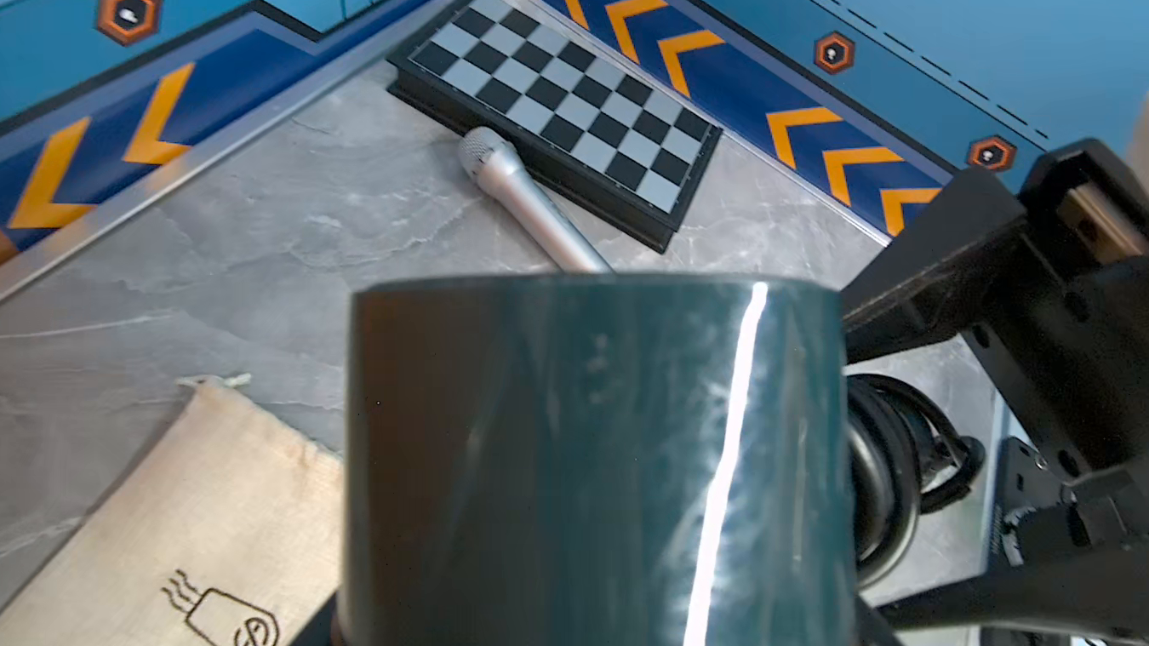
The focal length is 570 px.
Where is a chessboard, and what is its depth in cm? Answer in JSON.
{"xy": [493, 67], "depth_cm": 57.4}
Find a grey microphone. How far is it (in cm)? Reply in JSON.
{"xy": [493, 162], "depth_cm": 50.6}
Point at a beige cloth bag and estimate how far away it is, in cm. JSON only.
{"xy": [169, 603], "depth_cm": 32.7}
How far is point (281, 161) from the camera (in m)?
0.50
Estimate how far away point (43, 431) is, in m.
0.35
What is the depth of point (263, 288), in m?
0.44
